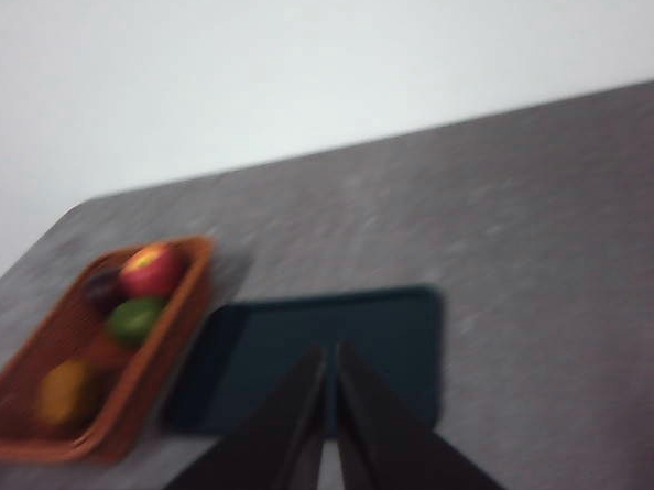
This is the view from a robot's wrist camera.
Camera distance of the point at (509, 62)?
26.9 inches
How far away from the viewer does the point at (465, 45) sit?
26.9 inches
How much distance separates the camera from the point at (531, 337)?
16.3 inches
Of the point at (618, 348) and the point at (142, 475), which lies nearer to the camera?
the point at (618, 348)
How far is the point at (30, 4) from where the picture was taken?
30.7 inches
